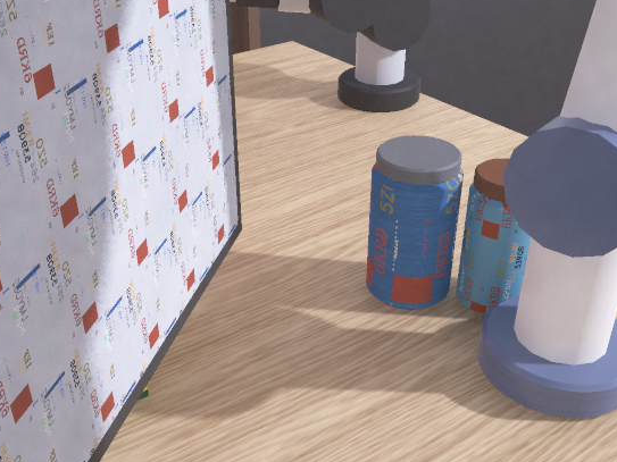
From where this photo was taken, how far away is the jar at (413, 220)? Reply in plain English. Answer: It's roughly 0.632 m from the lens.
0.2 m: is point (169, 294) farther than that from the camera? Answer: yes
From the camera, how far is point (376, 303)? Reply in plain English. Answer: Approximately 0.697 m.
Based on this photo, what's the distance between point (182, 259) and the jar at (413, 220)? Reply in plain English. Answer: About 0.265 m.
